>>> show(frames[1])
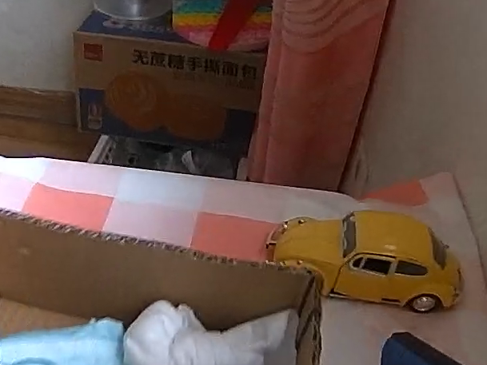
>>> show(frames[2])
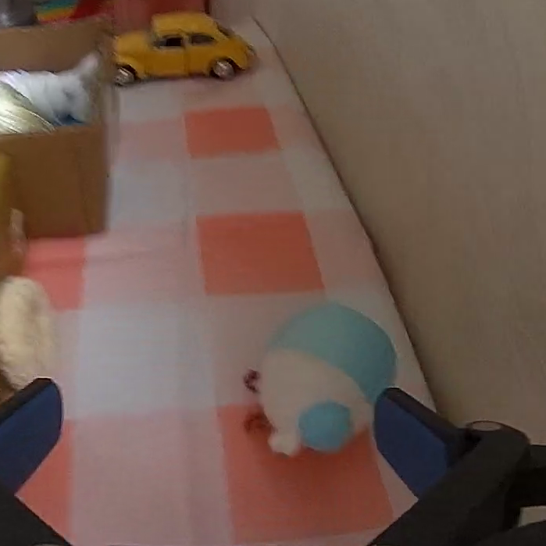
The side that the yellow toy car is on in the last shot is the left.
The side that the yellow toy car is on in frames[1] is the right.
